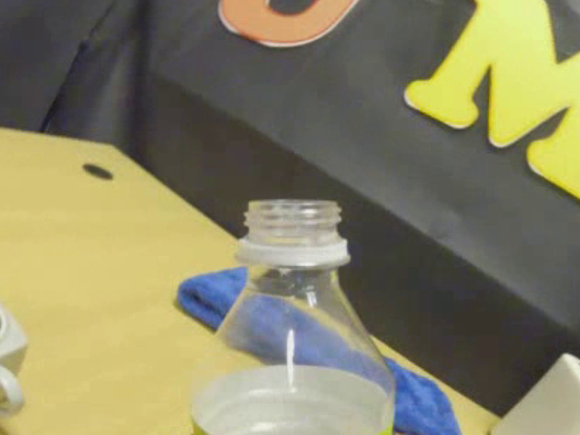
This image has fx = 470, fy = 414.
true distance the spot at column 357, row 260 to the spot at column 6, row 280 ... 48.5 cm
the spot at column 357, row 260 range from camera ... 68.1 cm
distance camera to the spot at column 553, row 122 ... 58.0 cm
